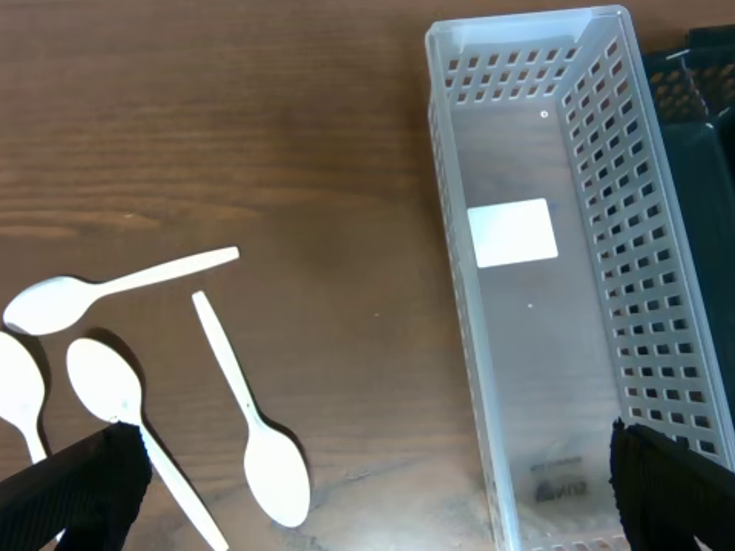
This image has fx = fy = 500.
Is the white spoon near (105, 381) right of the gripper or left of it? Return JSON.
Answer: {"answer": "left"}
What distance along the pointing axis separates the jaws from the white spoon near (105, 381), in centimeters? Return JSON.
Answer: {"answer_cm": 19.5}
